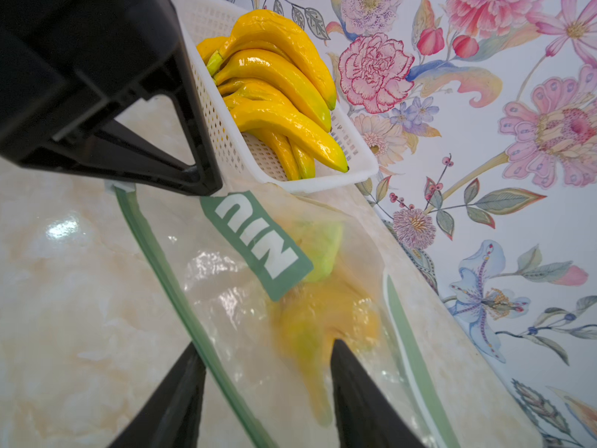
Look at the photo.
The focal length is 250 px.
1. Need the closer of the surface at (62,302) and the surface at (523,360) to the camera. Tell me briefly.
The surface at (62,302) is the nearer one.
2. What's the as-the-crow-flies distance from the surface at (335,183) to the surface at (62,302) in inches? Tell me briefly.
About 11.8 inches apart.
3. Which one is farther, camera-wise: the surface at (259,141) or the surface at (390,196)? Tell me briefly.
The surface at (390,196), I'd say.
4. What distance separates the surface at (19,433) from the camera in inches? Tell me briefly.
Approximately 6.0 inches.
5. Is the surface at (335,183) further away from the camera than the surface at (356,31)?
No
